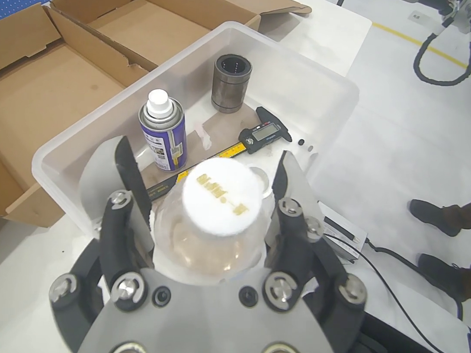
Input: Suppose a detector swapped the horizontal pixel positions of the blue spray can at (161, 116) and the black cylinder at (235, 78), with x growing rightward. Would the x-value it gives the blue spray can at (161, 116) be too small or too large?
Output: too large
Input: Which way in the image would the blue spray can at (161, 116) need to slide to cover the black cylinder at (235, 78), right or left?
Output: right
